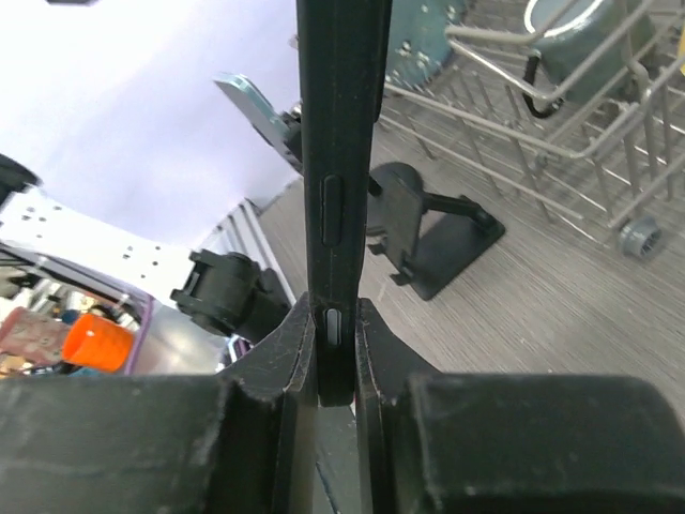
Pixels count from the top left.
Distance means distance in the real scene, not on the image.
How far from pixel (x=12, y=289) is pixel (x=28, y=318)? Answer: 23.5 inches
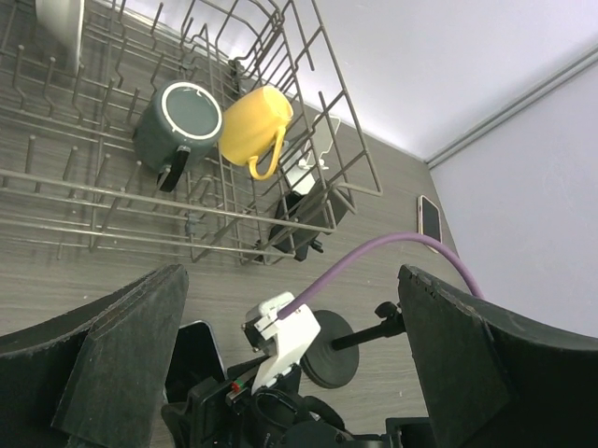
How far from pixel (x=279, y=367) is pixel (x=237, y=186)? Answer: 13.6 inches
